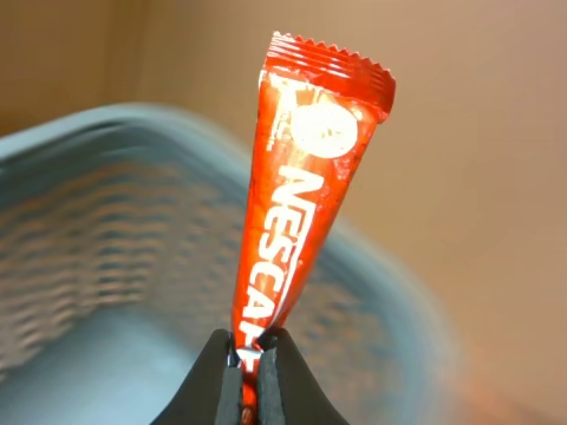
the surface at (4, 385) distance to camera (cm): 33.8
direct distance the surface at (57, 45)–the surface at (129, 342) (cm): 36.5
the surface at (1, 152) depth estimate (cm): 24.9
